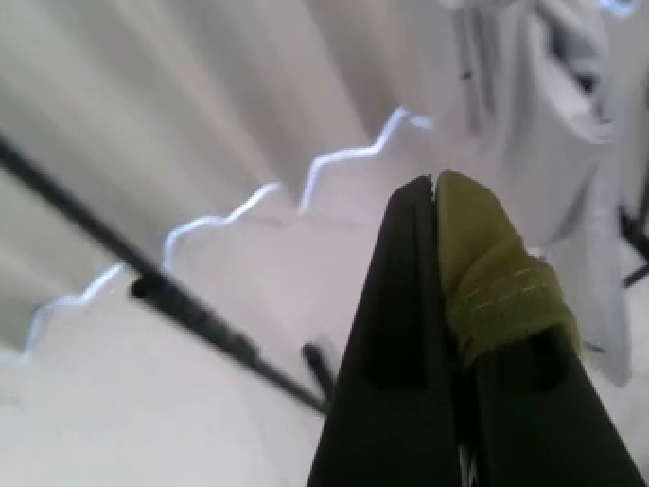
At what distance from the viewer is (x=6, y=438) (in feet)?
5.096

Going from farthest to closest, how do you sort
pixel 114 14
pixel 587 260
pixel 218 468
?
pixel 218 468
pixel 114 14
pixel 587 260

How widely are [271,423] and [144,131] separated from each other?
67.7 centimetres

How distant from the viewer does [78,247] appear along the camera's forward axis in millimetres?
1445

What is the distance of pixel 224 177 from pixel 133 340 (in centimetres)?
46.1

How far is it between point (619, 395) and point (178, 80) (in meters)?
1.072

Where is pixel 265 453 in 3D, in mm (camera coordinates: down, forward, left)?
(439, 1313, 115)

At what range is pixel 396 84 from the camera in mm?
1522

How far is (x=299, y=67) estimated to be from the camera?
1.354 metres

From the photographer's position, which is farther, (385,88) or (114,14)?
(385,88)

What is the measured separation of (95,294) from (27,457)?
1.316 feet

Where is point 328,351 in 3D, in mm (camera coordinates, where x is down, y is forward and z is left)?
(238, 1372, -16)

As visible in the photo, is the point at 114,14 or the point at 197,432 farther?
the point at 197,432

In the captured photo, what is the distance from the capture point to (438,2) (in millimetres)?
545

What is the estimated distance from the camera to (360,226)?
4.934 ft

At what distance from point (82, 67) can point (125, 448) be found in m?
0.829

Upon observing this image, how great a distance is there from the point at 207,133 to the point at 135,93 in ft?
0.649

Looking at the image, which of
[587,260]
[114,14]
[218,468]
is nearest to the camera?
[587,260]

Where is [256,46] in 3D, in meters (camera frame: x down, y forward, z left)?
(-0.409, 1.269, 0.136)

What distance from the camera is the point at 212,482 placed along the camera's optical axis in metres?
1.324

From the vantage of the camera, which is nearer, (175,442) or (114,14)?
(114,14)

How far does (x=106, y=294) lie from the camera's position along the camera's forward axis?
5.415 feet

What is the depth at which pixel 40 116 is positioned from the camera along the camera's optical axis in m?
1.204
